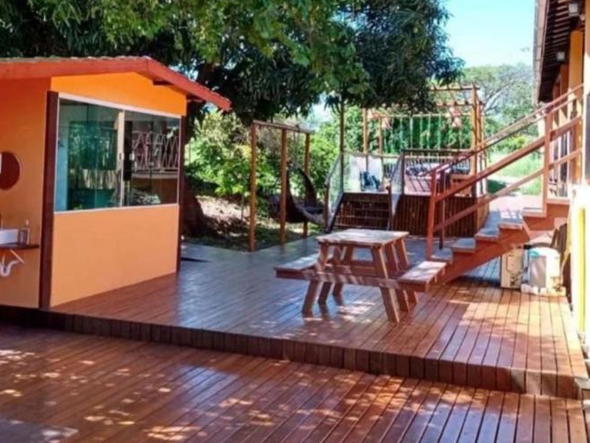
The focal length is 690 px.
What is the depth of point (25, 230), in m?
6.11
